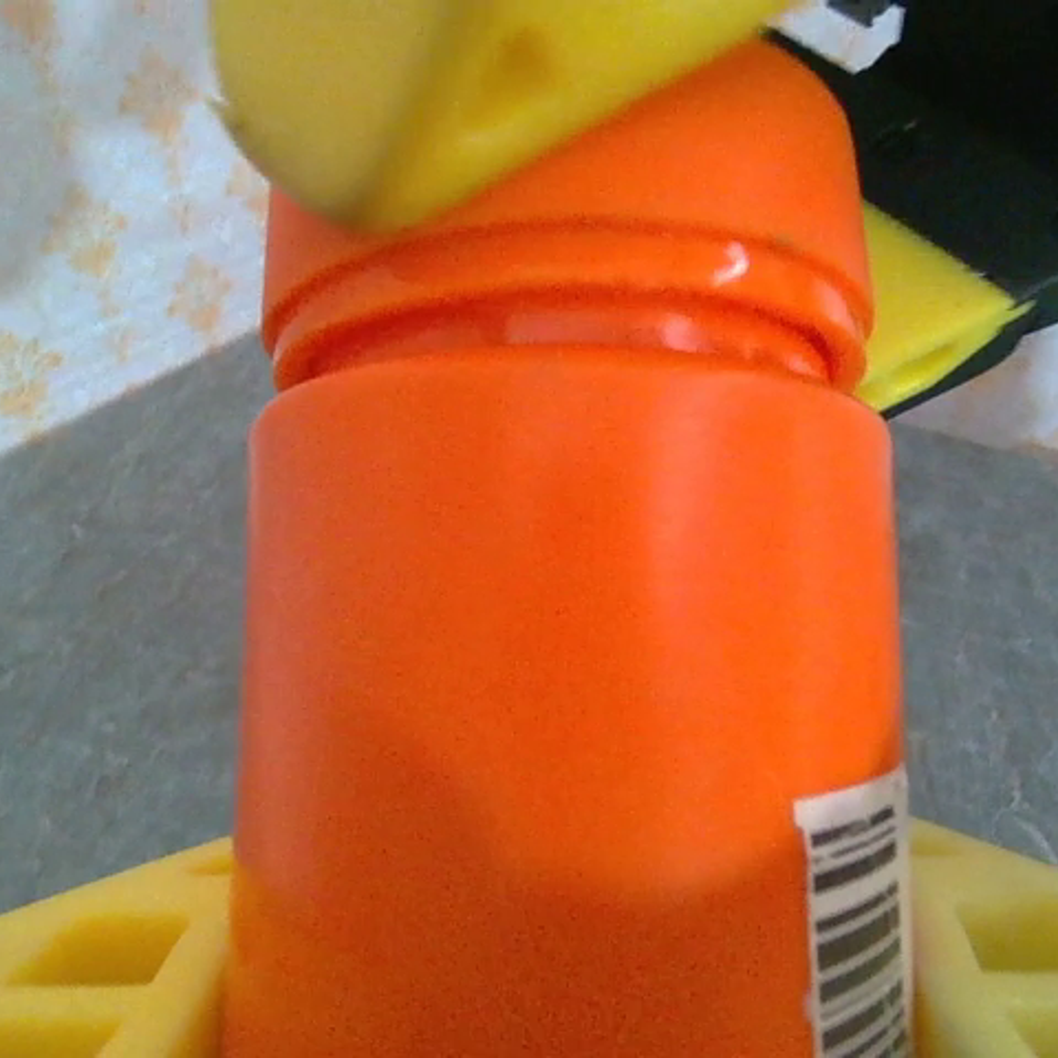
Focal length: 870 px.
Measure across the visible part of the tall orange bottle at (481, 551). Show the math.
Actual span ≈ 4.6 cm
Edge pixels: (252, 551), (893, 551)
Apparent span = 893 − 252 = 641 px
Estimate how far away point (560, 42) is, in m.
0.046
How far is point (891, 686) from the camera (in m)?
0.061
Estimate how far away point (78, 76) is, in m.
0.471
